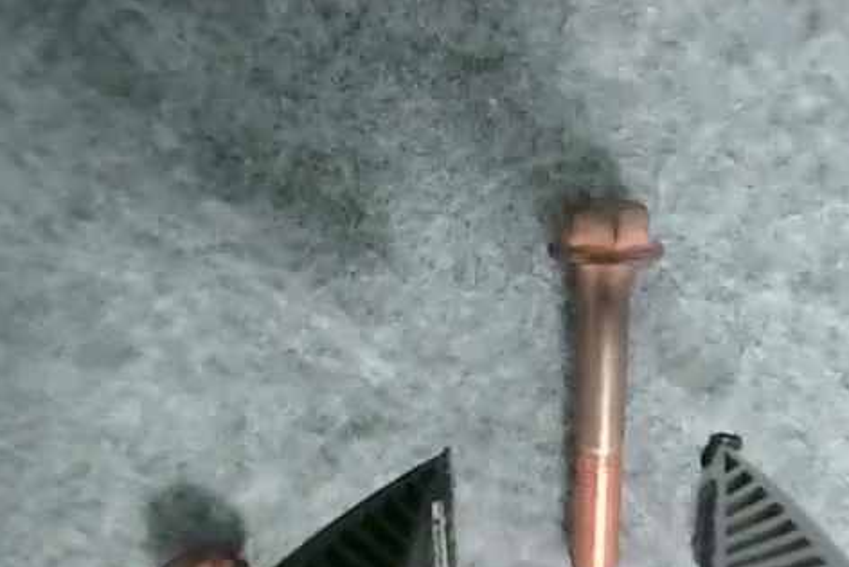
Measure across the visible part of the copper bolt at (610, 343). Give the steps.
Physical span ≈ 6.2 cm
Edge pixels: (604, 205), (620, 525)
Apparent span = √((620 - 604)² + (525 - 205)²) = 320 px
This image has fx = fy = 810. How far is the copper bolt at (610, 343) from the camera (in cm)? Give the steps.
Depth = focal length · physical span / apparent span = 810 · 6.2 / 320 = 15.7 cm
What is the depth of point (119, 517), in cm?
15.6
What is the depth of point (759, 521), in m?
0.101
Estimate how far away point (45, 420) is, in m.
0.151
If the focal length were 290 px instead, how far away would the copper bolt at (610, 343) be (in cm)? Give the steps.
Depth = focal length · physical span / apparent span = 290 · 6.2 / 320 = 5.6 cm
